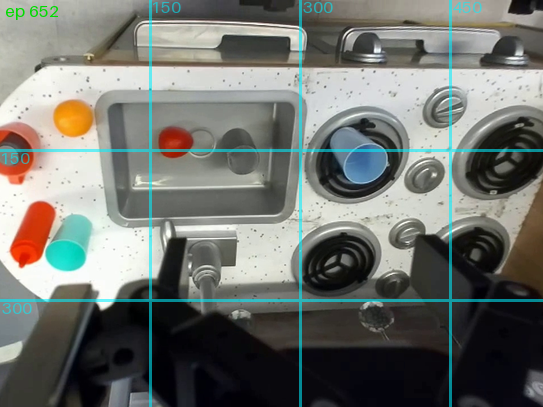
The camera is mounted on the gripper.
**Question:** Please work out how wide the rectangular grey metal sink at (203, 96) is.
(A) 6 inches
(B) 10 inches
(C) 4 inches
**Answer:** (B) 10 inches

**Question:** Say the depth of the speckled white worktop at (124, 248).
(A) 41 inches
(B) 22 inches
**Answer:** (B) 22 inches

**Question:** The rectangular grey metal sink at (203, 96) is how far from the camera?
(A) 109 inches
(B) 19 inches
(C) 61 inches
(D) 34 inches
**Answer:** (B) 19 inches

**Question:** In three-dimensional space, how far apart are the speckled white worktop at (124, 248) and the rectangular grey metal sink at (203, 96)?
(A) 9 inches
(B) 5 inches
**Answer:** (A) 9 inches

